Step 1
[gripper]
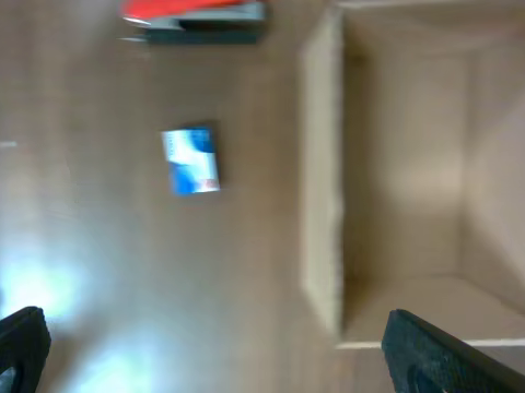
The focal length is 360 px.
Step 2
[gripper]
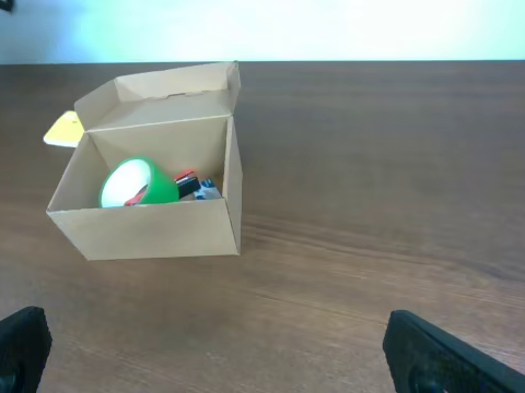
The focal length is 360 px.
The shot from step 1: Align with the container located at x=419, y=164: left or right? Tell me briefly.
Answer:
Right, that's it.
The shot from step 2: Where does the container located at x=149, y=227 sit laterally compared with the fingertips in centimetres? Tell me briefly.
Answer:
Something like 7.4 cm to the left.
